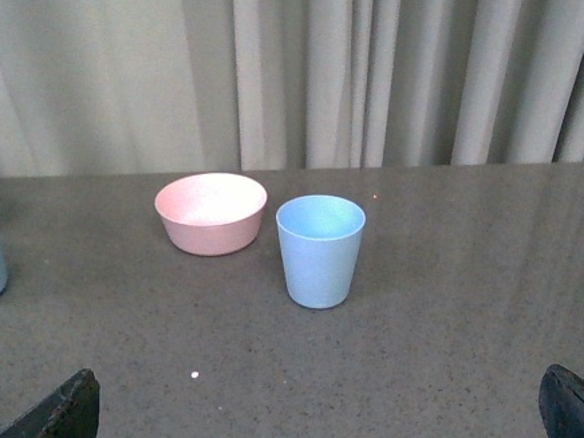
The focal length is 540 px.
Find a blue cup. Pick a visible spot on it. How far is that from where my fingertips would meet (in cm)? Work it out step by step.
Where the fingertips would meet: pixel (315, 381), depth ~ 10.0 cm
Blue cup: pixel (319, 225), depth ~ 50.7 cm
Ahead = object depth - fingertip depth = 50.7 - 10.0 = 40.7 cm
Right of the fingertips ~ 3.5 cm
Down from the fingertips ~ -5.7 cm
Straight-line distance = sqrt(ahead**2 + right**2 + down**2) = sqrt(40.7**2 + 3.5**2 + (-5.7)**2) = 41.2 cm
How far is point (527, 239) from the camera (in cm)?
58.6
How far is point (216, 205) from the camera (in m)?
0.633
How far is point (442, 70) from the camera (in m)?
0.697
